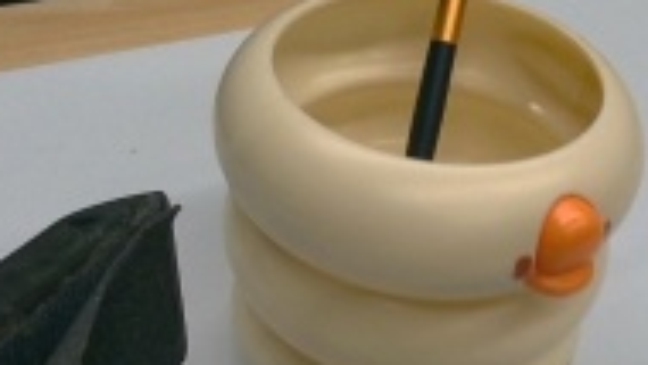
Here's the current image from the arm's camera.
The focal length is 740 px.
Operator: Say which is nearer to the lens: the point at [523, 141] or the holder at [414, 274]. It may not be in the frame, in which case answer "n/a".
Robot: The holder at [414, 274]
Operator: Which of the point at [264, 35] and the point at [410, 192] is at the front, depth-wise?
Robot: The point at [410, 192]
